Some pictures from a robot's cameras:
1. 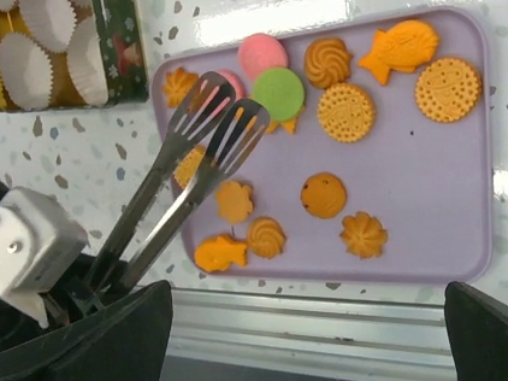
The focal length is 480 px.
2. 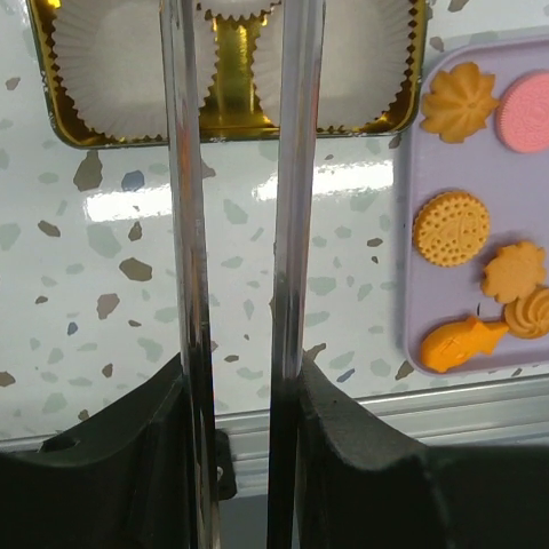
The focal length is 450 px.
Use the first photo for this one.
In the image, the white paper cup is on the left.
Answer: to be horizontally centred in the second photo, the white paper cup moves right.
